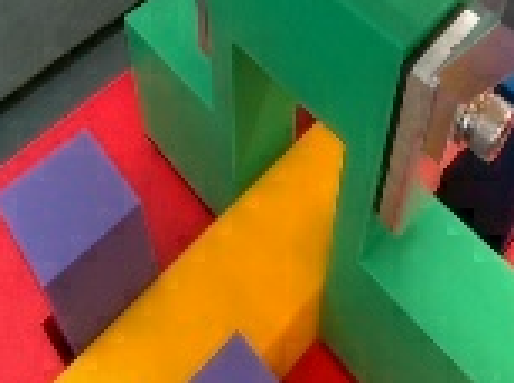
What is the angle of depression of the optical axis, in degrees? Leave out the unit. 50
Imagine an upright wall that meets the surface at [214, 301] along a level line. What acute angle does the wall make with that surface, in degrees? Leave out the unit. 89
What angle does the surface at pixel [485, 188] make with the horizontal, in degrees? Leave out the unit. 88
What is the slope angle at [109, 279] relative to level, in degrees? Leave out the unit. 87
